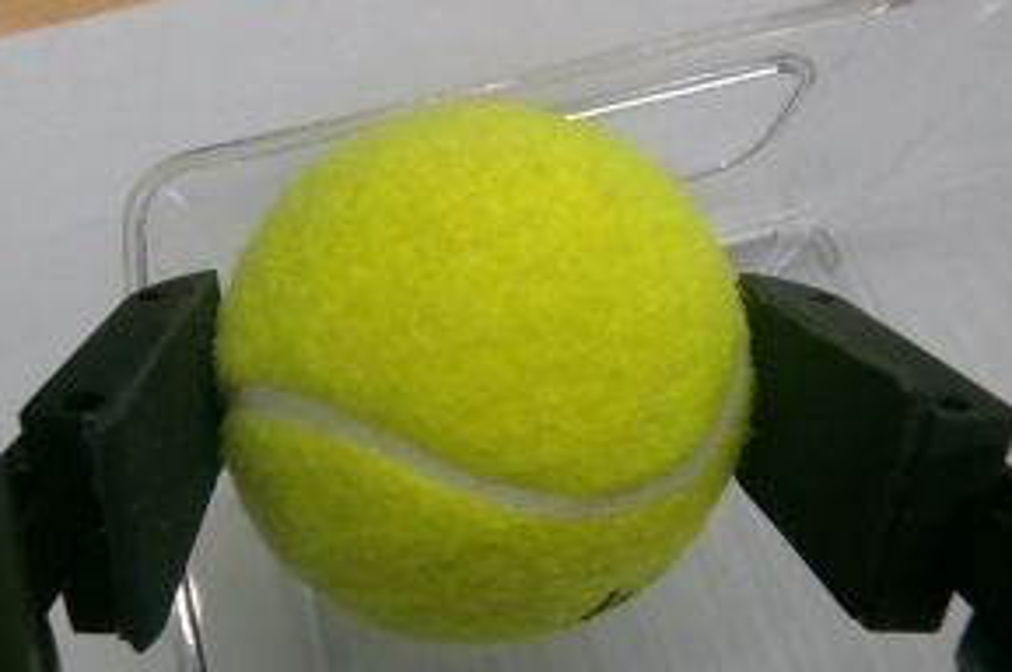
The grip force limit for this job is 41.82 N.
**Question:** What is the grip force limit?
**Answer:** 41.82 N

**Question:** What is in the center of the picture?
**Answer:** A tennis ball

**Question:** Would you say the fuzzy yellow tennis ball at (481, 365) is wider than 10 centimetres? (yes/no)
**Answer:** No.

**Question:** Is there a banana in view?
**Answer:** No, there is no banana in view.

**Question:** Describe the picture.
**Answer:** A yellow-green tennis ball sits between two dark gripper fingers, above a clear plastic container on a pale surface.

